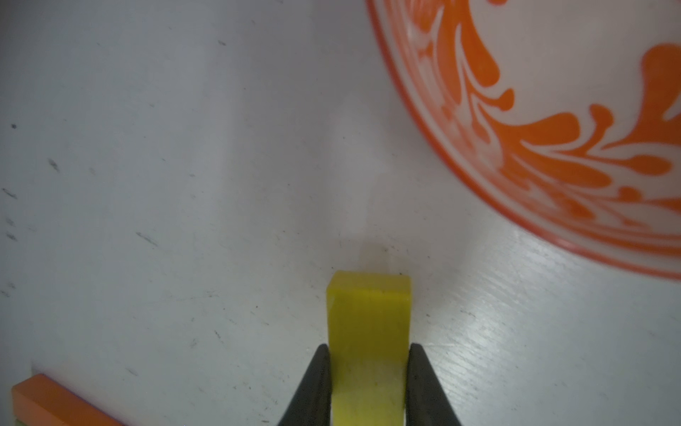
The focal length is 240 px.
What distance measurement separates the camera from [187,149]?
11.5 cm

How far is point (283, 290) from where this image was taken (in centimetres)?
11.6

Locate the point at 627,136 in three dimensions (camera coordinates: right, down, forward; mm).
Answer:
(90, -25, 77)

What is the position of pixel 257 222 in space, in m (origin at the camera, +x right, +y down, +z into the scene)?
(-0.044, 0.002, 0.113)

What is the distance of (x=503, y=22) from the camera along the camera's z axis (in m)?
0.081

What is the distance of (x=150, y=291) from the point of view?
5.36 inches

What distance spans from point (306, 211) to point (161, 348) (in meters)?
0.125

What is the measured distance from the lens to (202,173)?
0.378ft

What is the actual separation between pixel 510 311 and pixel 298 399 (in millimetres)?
84

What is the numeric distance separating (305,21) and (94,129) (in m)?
0.125

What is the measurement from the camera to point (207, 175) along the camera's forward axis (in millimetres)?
115

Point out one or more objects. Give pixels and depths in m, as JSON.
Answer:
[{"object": "orange-patterned bowl", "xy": [552, 129], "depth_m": 0.082}]

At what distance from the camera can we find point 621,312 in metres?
0.086

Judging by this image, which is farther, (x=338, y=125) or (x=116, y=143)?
(x=116, y=143)

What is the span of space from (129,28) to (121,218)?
8.8 centimetres

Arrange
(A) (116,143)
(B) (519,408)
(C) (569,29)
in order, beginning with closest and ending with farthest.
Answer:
(C) (569,29), (B) (519,408), (A) (116,143)

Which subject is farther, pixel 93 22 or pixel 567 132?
pixel 93 22

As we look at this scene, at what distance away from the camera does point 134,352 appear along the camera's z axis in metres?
0.148
